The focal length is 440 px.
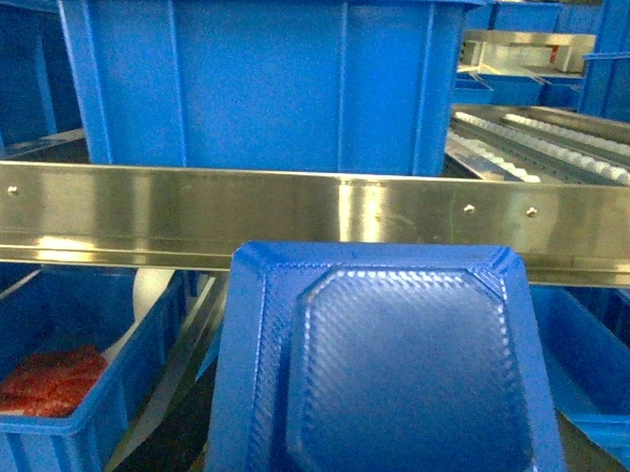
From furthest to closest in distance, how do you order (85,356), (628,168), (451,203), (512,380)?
1. (85,356)
2. (628,168)
3. (451,203)
4. (512,380)

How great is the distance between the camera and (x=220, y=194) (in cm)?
34.3

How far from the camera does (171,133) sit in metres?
0.373

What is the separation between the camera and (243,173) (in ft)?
1.103

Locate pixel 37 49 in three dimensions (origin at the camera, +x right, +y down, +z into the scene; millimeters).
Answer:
(-309, -208, 492)

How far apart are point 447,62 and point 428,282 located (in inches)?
12.93

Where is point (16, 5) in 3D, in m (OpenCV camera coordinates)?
(-0.298, -0.231, 0.444)

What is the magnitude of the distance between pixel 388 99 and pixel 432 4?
0.246 ft

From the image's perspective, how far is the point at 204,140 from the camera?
375 mm

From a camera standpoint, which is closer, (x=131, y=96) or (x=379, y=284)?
(x=379, y=284)

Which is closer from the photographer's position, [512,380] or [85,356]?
[512,380]

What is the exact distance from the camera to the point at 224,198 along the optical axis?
34.5 centimetres

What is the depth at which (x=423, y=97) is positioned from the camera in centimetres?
35.4

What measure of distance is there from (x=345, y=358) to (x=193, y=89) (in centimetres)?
34.0

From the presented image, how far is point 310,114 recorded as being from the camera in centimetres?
36.4

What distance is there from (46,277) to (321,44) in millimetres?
934

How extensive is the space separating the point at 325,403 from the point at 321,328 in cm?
1.1

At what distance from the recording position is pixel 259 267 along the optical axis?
6.8cm

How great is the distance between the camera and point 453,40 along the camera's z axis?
0.341m

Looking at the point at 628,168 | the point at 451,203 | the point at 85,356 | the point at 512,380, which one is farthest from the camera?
the point at 85,356

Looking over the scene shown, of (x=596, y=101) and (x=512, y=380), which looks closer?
(x=512, y=380)

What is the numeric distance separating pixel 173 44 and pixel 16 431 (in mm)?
573

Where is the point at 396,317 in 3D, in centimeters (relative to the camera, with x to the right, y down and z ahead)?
(1.2, 1.2, 6.5)
